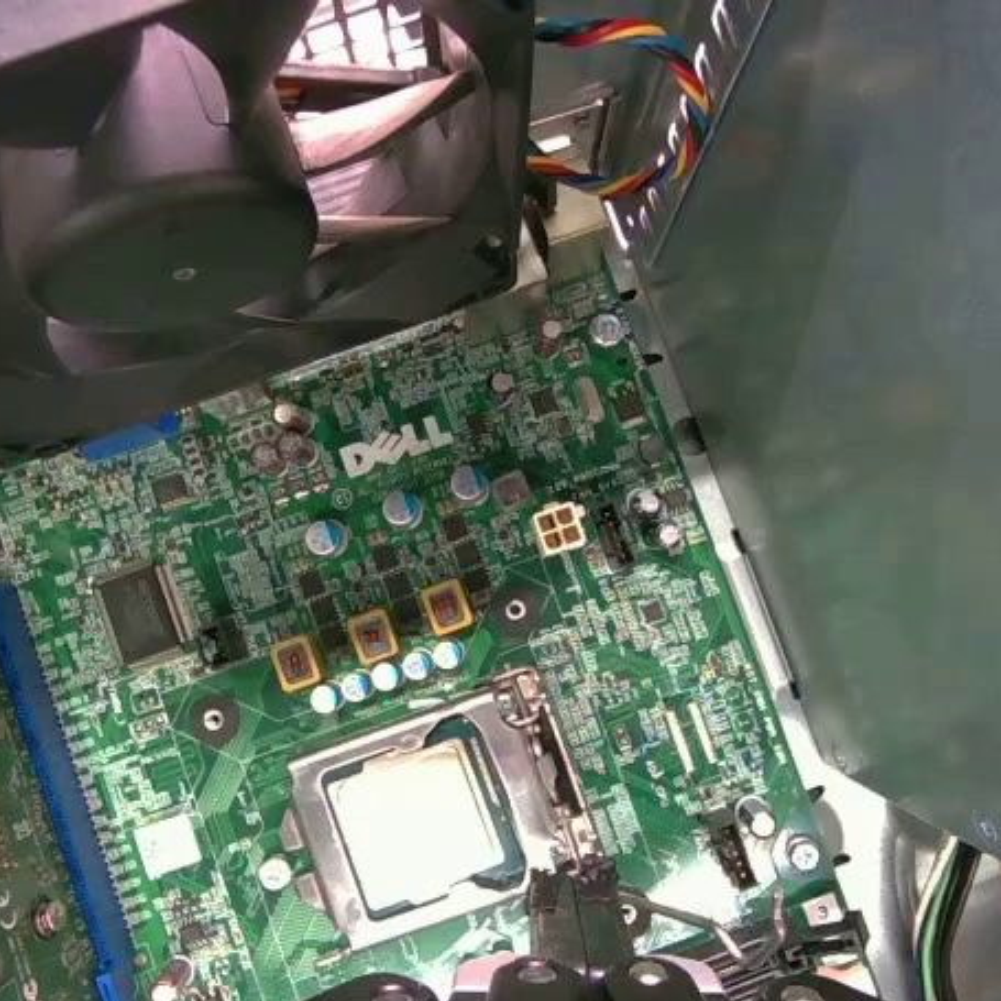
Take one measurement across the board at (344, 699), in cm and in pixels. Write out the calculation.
True size: about 16.0 cm
Edge pixels: (83, 782), (727, 580)
Size in the image = sqrt((727 - 83)^2 + (782 - 580)^2) = 675 px
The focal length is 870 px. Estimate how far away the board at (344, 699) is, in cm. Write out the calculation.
Distance from the camera = focal length * true size / size in the image = 870 * 16.0 / 675 = 20.6 cm
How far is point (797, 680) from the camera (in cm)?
21.4
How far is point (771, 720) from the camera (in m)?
0.208
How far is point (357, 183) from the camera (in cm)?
15.7
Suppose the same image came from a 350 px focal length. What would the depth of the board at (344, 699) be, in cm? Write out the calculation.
Distance from the camera = focal length * true size / size in the image = 350 * 16.0 / 675 = 8.3 cm
